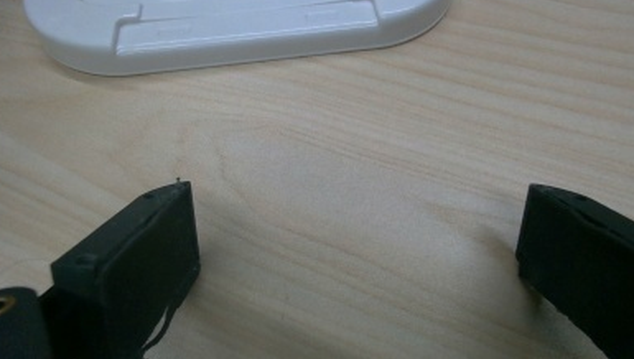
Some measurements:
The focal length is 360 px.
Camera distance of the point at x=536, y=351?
Approx. 0.087 m.
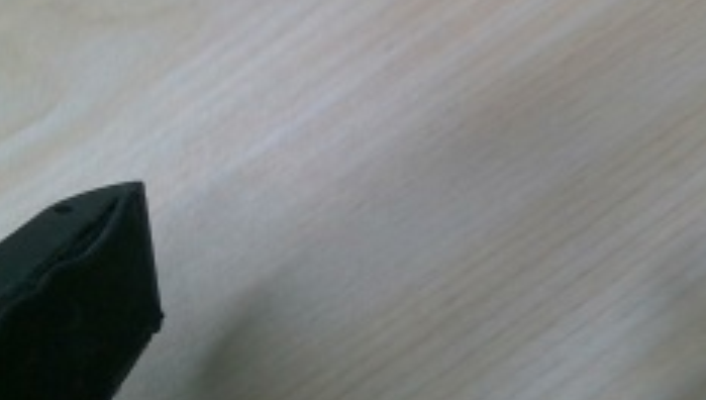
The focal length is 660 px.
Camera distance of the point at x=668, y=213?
Approx. 0.106 m.
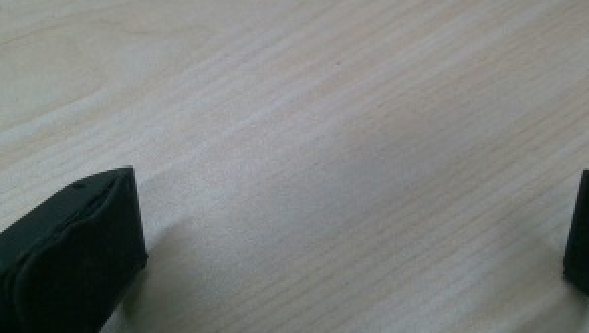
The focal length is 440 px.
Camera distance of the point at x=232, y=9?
Approx. 0.131 m.
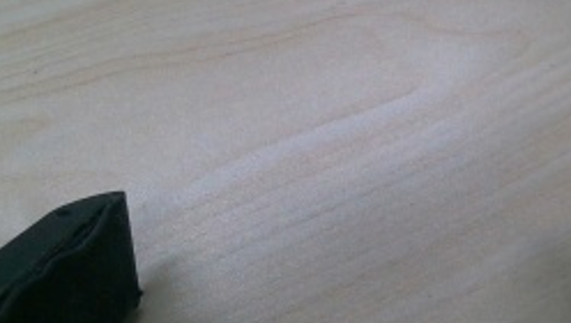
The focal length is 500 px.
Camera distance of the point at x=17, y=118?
Approx. 0.125 m.
